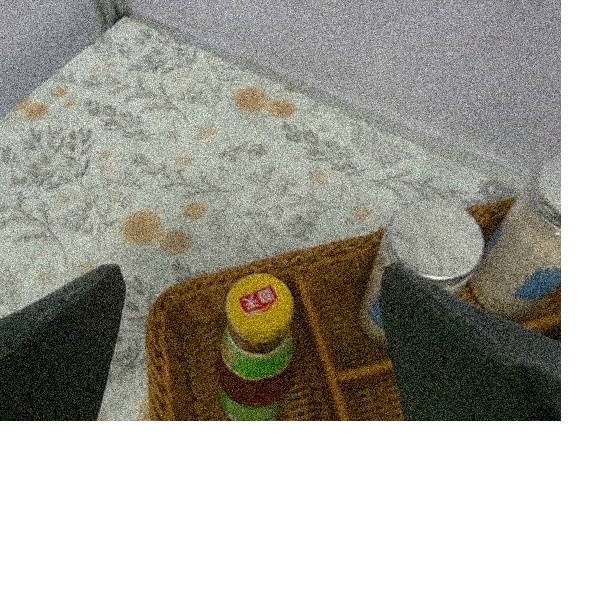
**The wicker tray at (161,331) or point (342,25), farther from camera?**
point (342,25)

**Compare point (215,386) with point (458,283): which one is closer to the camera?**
point (458,283)

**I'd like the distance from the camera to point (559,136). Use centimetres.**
50.4

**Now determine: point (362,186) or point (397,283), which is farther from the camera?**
point (362,186)

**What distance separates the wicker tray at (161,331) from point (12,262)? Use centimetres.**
20.5

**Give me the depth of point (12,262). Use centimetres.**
49.2

